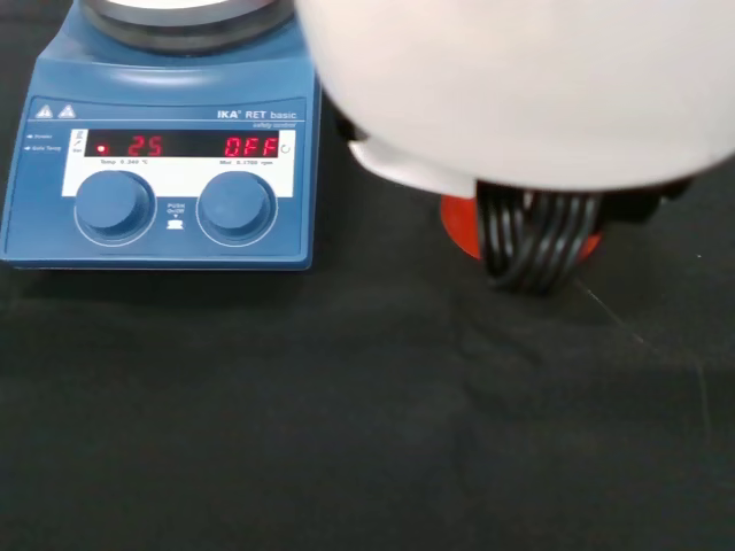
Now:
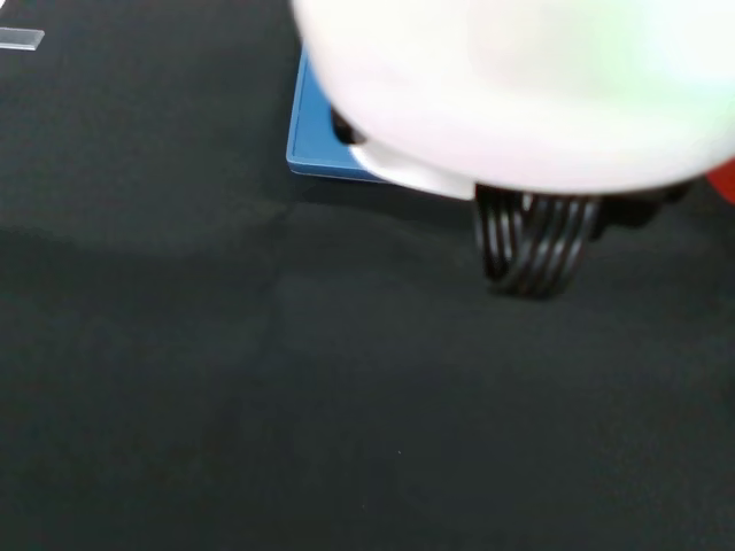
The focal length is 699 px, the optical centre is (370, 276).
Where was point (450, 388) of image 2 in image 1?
[162, 483]
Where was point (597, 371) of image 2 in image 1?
[315, 445]
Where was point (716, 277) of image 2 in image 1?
[440, 333]
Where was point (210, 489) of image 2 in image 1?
out of view
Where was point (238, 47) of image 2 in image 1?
out of view
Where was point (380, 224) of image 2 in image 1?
[111, 312]
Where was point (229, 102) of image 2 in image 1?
out of view
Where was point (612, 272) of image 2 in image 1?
[341, 339]
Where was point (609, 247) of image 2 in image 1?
[340, 313]
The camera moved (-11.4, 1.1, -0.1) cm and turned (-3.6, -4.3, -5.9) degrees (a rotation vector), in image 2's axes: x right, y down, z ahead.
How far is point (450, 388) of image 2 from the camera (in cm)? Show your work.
In image 1: (162, 483)
Lens distortion: small
With the camera's turn undone = (162, 483) rotated by (3.6, 4.3, 5.9) degrees = (203, 414)
Parallax in x = 203 - 450 = -247 px
Pixels from centre = 203 - 370 = -167 px
Depth = (focal length * move right - pixels from centre * move ahead) / parallax = (699 * (-11.4) - (-167) * (-0.1)) / (-247) = (-7968.6 - 16.7) / (-247) = -7985.3 / (-247) = 32.3 cm
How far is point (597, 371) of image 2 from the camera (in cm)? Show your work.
In image 1: (315, 445)
Lens distortion: small
With the camera's turn undone = (315, 445) rotated by (3.6, 4.3, 5.9) degrees = (353, 395)
Parallax in x = 353 - 597 = -244 px
Pixels from centre = 353 - 370 = -17 px
Depth = (focal length * move right - pixels from centre * move ahead) / parallax = (699 * (-11.4) - (-17) * (-0.1)) / (-244) = (-7968.6 - 1.7) / (-244) = -7970.3 / (-244) = 32.7 cm
